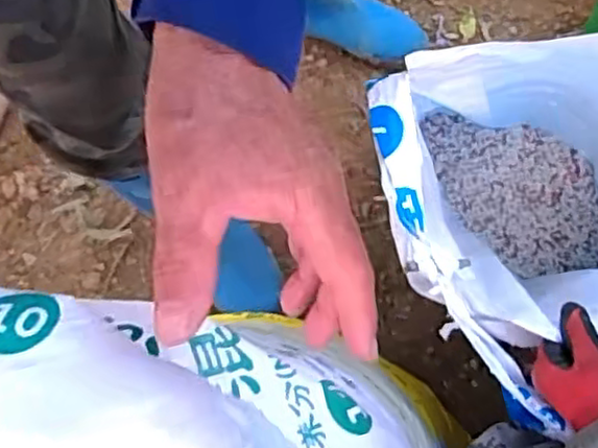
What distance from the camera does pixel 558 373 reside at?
55.1cm

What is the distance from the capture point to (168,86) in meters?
0.287

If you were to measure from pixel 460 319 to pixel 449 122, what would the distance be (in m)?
0.433

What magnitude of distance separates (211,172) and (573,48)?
0.473 meters

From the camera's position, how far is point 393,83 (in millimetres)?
658

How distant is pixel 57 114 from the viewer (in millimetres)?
602

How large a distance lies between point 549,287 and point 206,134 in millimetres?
535

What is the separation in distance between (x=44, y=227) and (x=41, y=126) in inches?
16.59

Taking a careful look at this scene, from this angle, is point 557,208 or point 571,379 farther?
point 557,208

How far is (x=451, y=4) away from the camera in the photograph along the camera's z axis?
42.09 inches

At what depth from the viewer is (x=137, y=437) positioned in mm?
324

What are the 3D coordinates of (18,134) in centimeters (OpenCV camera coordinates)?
(-38.7, -13.2, 114.8)

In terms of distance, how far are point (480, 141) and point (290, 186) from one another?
685mm

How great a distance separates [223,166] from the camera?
0.927ft

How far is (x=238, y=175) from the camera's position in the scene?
28.5cm

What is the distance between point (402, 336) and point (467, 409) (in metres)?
0.126

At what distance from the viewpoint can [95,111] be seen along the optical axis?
61.6cm

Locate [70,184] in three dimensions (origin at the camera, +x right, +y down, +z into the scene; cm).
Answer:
(-30.4, -5.8, 109.8)

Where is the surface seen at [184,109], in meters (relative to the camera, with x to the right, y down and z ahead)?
(-0.040, -0.043, 0.282)
